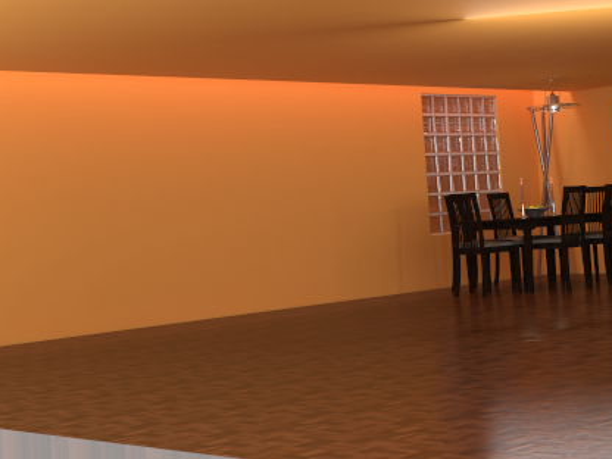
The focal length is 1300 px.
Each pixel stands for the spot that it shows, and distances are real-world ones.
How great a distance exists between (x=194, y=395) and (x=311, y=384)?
0.48 meters

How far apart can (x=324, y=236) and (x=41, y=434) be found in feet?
20.1

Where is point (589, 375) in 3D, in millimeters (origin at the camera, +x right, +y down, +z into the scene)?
(1088, 562, 5037)

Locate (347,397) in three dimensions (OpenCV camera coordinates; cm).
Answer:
(16, 63, 487)

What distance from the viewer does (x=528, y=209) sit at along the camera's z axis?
10.5 metres

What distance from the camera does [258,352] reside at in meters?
6.84

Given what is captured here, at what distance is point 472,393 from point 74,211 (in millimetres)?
4635

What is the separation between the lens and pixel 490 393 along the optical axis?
474 centimetres

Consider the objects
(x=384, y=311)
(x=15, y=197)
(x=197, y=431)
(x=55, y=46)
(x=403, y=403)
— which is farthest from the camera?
(x=384, y=311)

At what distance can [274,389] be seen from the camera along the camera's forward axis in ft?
17.3

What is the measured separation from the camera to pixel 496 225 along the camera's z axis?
10.3m

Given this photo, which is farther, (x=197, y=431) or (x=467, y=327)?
(x=467, y=327)

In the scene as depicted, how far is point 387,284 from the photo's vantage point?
10985 millimetres

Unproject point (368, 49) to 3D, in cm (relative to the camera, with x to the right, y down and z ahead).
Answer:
(39, -113, 814)

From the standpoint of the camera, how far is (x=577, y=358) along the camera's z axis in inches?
222

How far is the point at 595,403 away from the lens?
4.33 m

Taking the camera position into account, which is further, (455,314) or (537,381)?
(455,314)

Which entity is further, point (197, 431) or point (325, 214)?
point (325, 214)

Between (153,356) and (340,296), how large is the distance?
3.76 meters

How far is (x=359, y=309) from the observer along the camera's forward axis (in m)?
9.50

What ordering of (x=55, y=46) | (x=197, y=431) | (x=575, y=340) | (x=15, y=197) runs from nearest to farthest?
(x=197, y=431) < (x=575, y=340) < (x=55, y=46) < (x=15, y=197)

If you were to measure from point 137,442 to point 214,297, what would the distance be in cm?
547

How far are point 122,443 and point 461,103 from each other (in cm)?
811
